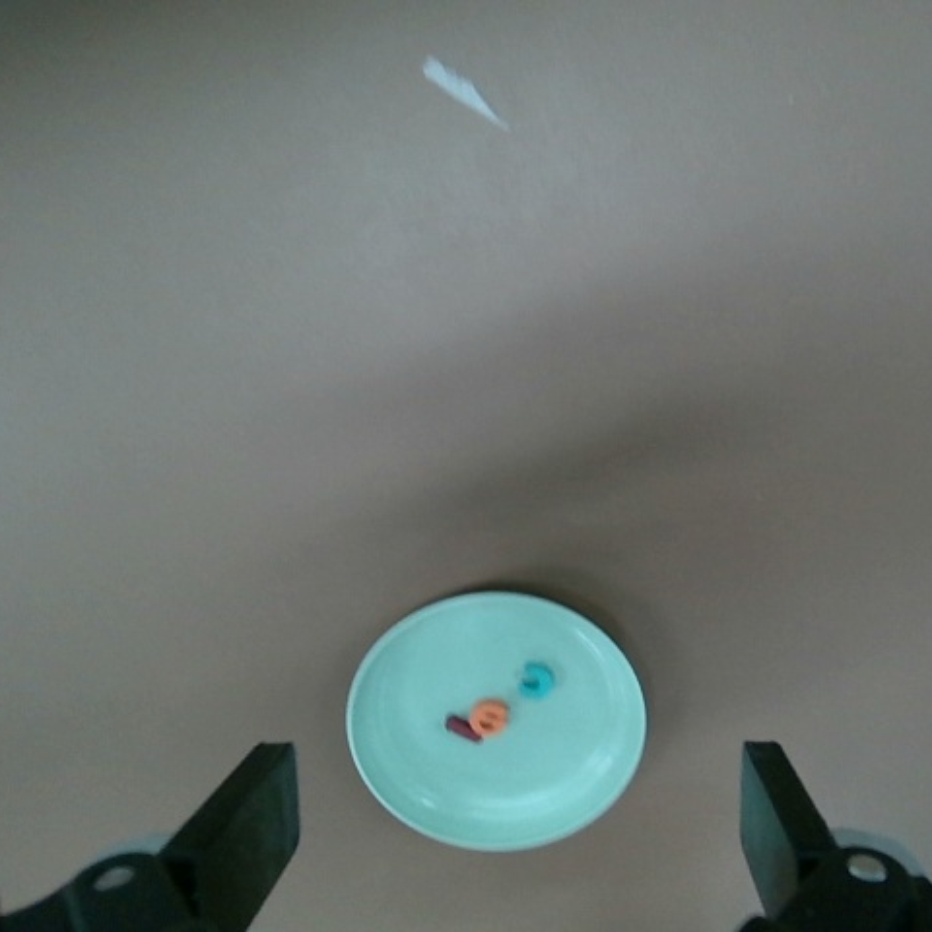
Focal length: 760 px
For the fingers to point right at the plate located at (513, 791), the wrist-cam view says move down.
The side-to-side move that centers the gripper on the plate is 3 cm to the left.
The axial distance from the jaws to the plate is 35 cm.
